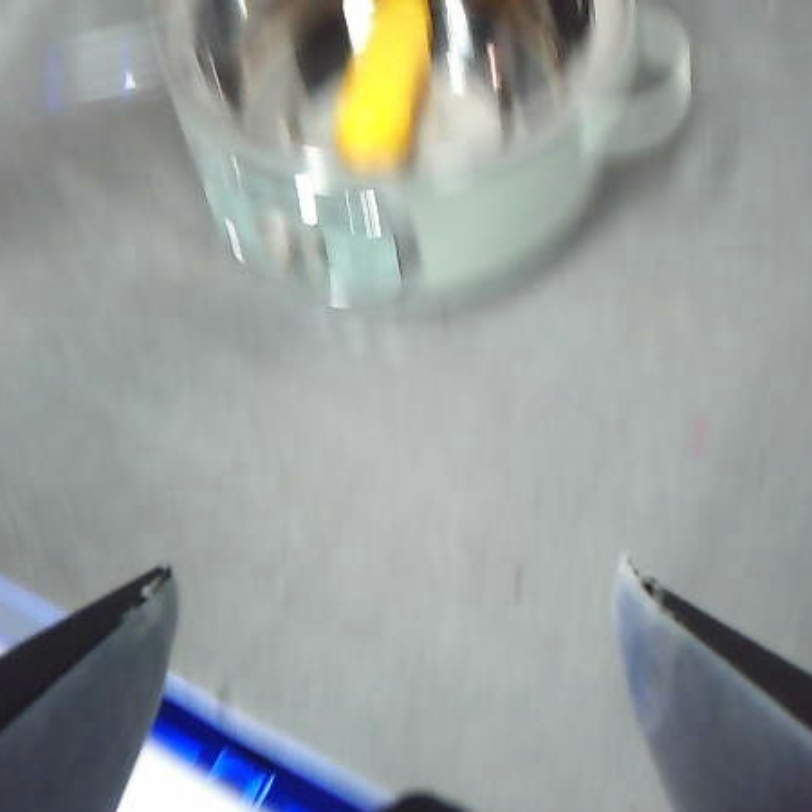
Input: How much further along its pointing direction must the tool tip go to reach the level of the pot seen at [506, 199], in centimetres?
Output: 29.8 centimetres
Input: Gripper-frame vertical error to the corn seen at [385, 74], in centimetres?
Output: up 9.2 centimetres
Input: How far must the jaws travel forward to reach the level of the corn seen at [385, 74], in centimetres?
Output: 39.2 centimetres
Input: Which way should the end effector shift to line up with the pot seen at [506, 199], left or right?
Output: right
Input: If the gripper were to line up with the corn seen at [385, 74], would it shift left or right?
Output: left
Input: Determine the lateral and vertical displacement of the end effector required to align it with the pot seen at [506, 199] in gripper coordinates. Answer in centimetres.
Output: right 4.6 centimetres / up 3.4 centimetres
